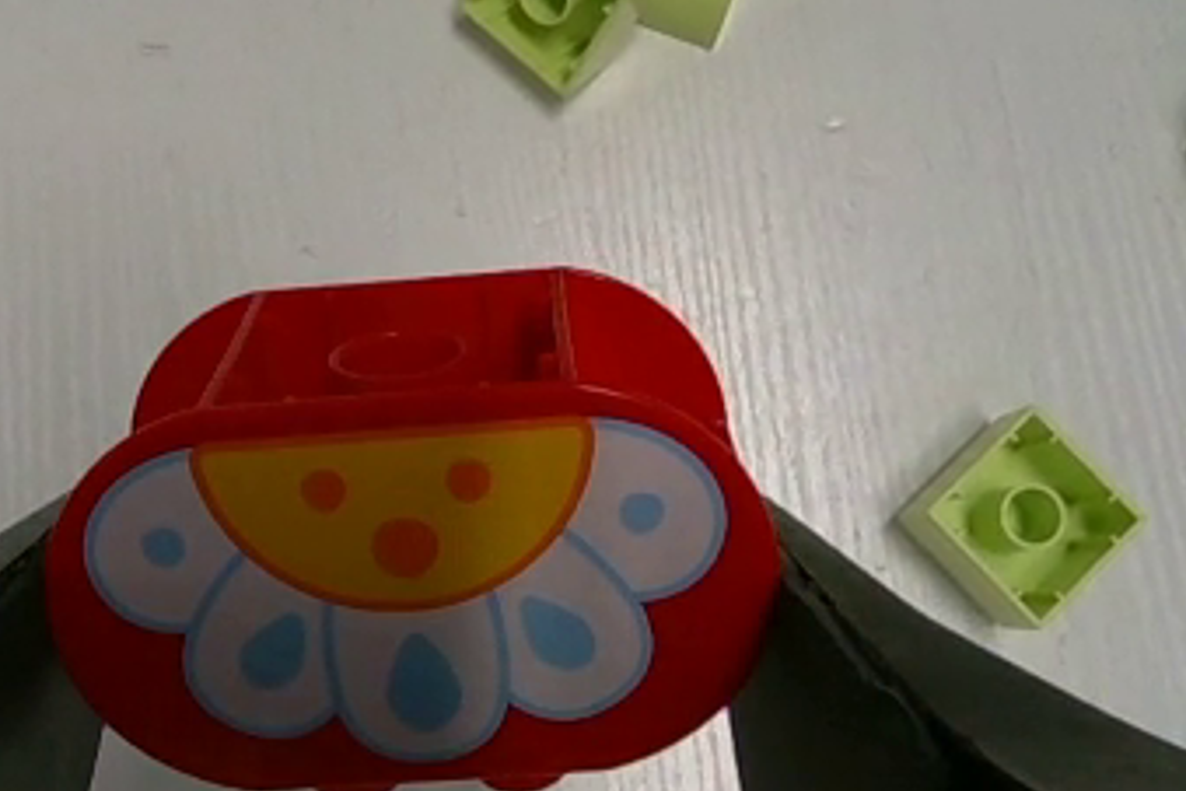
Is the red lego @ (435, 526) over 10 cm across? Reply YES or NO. NO
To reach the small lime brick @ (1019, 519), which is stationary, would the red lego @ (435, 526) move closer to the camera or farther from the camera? farther
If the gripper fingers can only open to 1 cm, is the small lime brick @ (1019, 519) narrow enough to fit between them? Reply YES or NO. NO
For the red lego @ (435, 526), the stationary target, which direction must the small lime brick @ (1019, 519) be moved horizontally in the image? left
